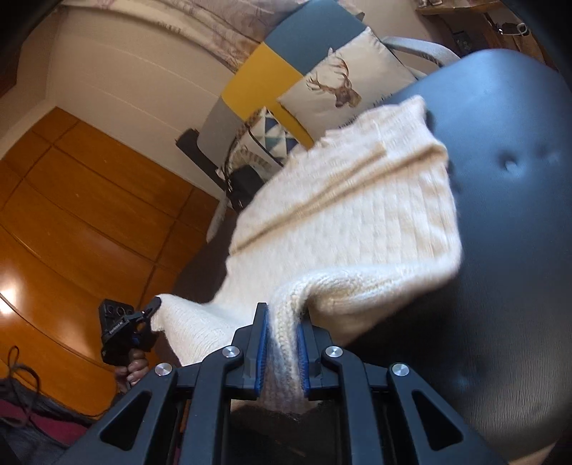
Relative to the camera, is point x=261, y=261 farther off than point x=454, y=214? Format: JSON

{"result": true}

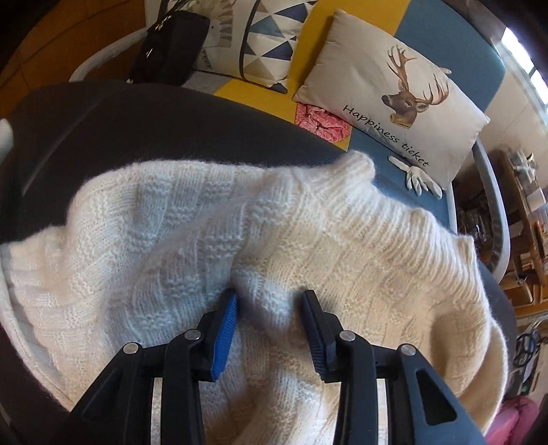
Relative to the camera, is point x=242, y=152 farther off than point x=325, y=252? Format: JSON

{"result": true}

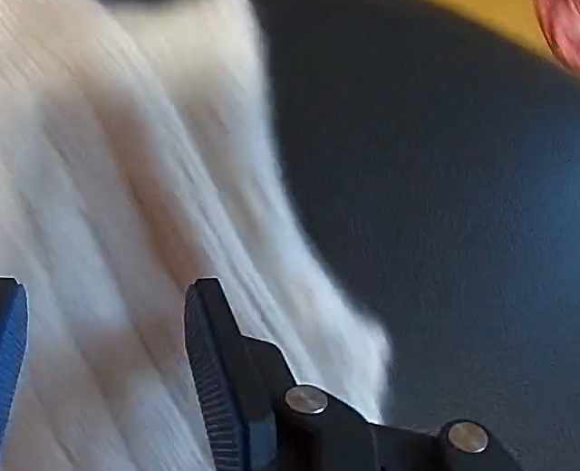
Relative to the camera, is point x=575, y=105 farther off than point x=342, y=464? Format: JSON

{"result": true}

